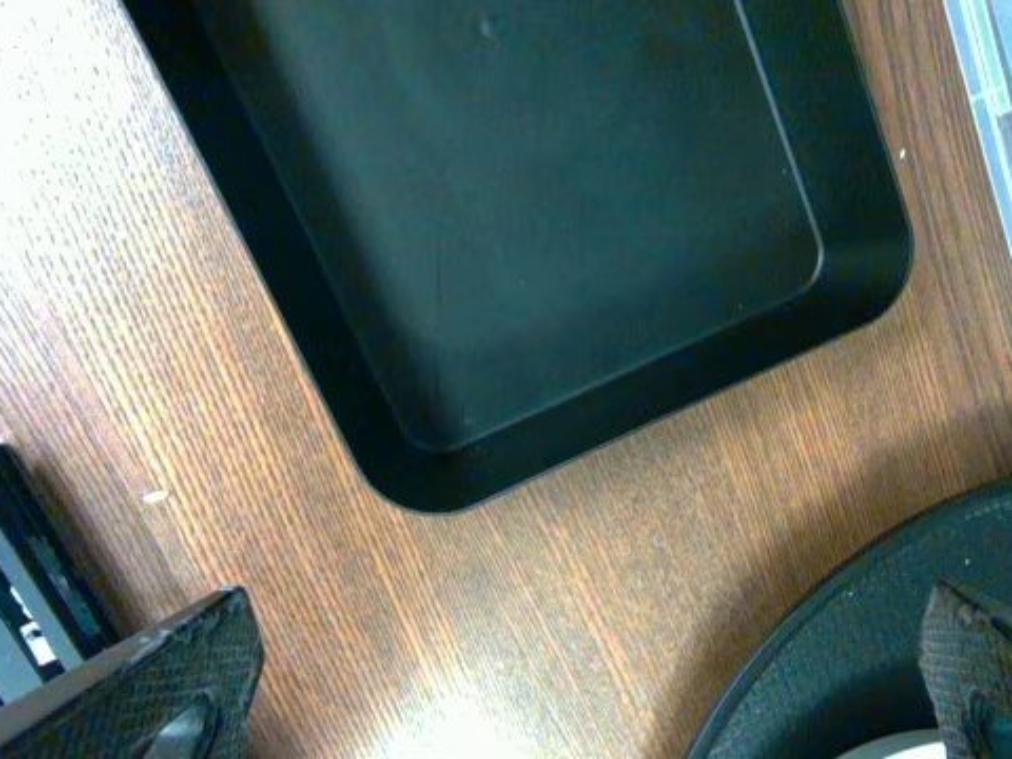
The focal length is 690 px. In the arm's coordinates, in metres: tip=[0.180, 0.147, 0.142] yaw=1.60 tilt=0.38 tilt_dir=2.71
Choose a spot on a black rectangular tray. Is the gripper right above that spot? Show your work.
Black rectangular tray: at (559, 192)
Where the gripper would land: (523, 429)
Offset right in the image ≈ 0.013 m
Offset up in the image ≈ 0.082 m
Image right, in the arm's axes = (cos(yaw), sin(yaw)) = (cos(1.60), sin(1.60)) = (-0.029, 1.000)
Image up, in the arm's axes = (-sin(yaw), cos(yaw)) = (-1.000, -0.029)
Move = offset right × image right + offset up × image up = 0.013 × (-0.029, 1.000) + 0.082 × (-1.000, -0.029) = (-0.082, 0.011) m
New position = tip + move = (0.180, 0.147) + (-0.082, 0.011) = (0.098, 0.158) m
Distance to move = √((-0.082)² + 0.011²) = 0.083 m
Lined up (within 0.02 m)? 0.083 ≥ 0.02, so no
